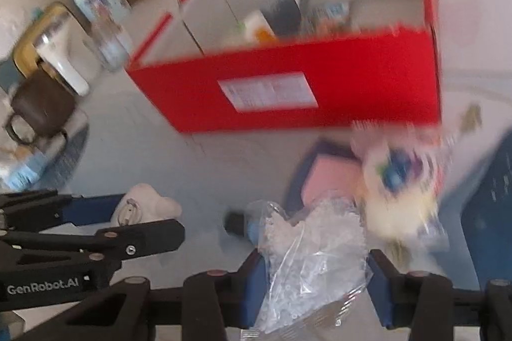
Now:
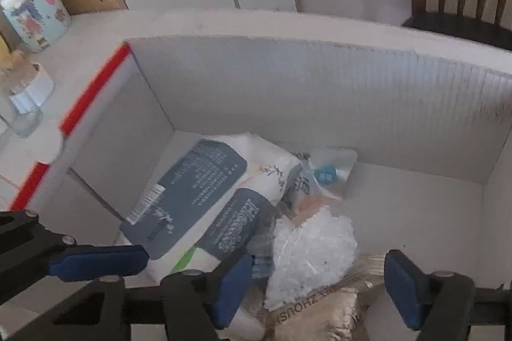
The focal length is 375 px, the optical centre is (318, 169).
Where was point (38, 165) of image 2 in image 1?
[167, 14]
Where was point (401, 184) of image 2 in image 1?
[383, 7]
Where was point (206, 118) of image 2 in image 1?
[260, 3]
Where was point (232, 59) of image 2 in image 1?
out of view
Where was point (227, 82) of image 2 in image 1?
out of view
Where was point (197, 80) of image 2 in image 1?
out of view
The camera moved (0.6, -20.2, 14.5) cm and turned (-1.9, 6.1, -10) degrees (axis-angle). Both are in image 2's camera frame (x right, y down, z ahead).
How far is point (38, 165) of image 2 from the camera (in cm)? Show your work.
Match in image 1: (167, 14)
Lens distortion: too large to triangulate
Depth ≈ 18.2 cm
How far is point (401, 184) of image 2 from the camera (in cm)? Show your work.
Match in image 1: (383, 7)
Lens distortion: too large to triangulate
Depth ≈ 26.2 cm
